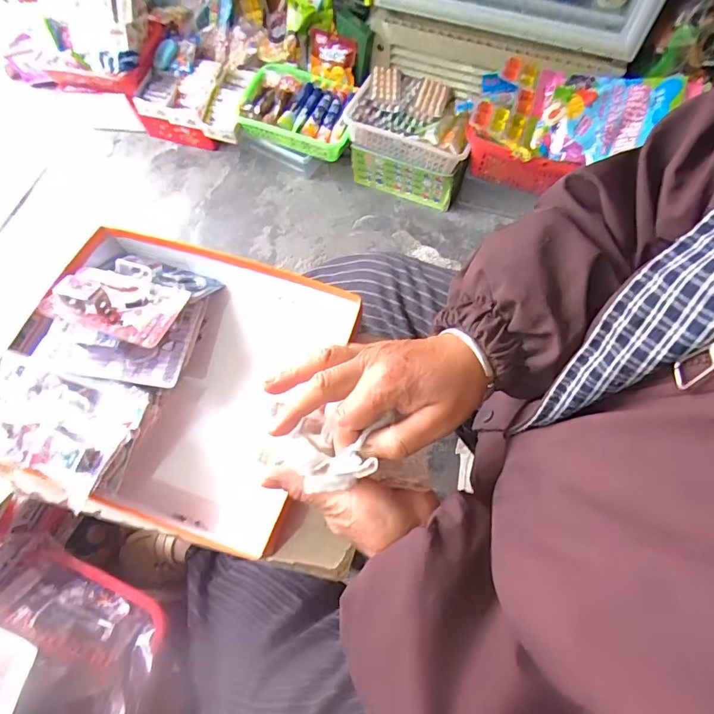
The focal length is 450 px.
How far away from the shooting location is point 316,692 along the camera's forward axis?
0.39m

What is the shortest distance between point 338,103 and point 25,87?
2.506ft

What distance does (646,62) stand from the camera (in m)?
0.80

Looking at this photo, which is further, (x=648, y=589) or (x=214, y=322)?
(x=214, y=322)

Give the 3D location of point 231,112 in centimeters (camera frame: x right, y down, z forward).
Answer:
(-27.6, -53.9, 100.3)

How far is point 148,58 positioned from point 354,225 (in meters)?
0.59

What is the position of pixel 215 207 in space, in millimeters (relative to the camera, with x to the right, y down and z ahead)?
(-337, -355, 1079)

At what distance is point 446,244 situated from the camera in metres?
1.02

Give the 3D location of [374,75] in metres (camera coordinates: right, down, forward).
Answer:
(0.038, -0.601, 0.972)

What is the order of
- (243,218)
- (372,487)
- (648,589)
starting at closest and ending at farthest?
(648,589)
(372,487)
(243,218)

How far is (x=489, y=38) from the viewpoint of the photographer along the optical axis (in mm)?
880

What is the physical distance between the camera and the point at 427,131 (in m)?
0.93

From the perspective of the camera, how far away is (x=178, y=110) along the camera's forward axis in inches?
41.05

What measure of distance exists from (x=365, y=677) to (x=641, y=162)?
0.37 metres

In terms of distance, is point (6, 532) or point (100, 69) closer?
point (6, 532)

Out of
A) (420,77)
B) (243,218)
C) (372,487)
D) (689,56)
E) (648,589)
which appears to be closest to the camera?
(648,589)

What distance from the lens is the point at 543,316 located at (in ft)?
0.96

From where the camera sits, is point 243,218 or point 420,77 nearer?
point 420,77

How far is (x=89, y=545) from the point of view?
1.751 feet

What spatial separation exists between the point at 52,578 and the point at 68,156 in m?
1.11

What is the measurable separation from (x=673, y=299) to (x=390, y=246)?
88.3 centimetres

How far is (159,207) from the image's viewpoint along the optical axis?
1180 millimetres

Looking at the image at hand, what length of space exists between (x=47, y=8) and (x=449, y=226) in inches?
39.11
